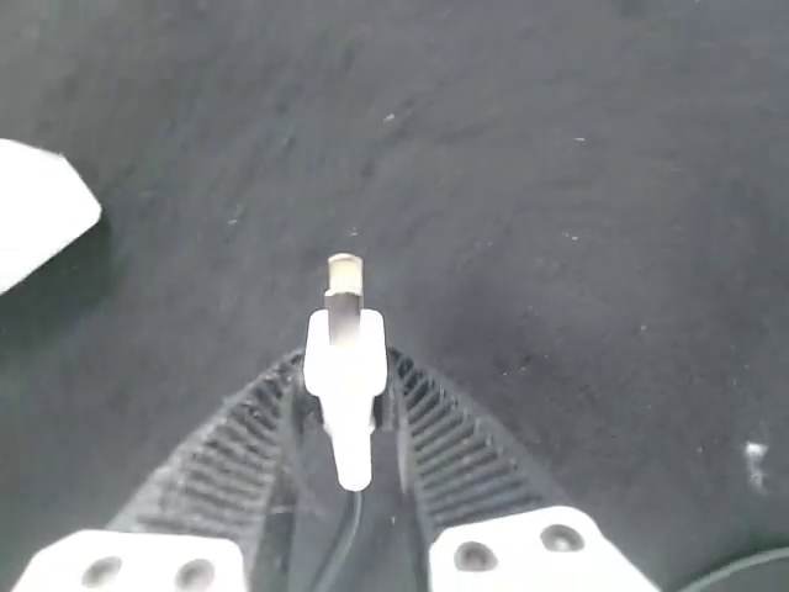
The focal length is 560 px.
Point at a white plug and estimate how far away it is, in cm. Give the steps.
Position in the image: (347, 339)
Endpoints: (303, 372), (386, 372)
Size in pixels = 386 - 303 = 83 px
Actual size ~ 1.7 cm
Depth = focal length * actual size / size in pixels = 560 * 1.7 / 83 = 11.5 cm
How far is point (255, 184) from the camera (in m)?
0.163
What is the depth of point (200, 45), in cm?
16.3
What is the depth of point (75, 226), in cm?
15.6
